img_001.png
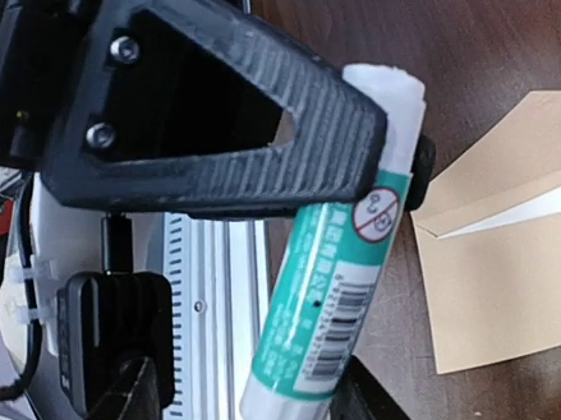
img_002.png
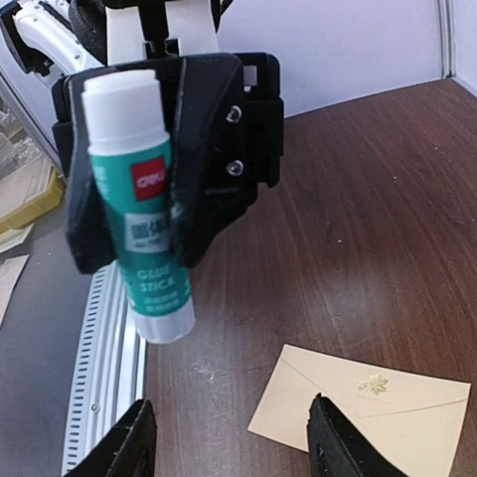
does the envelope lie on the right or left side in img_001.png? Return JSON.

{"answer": "right"}

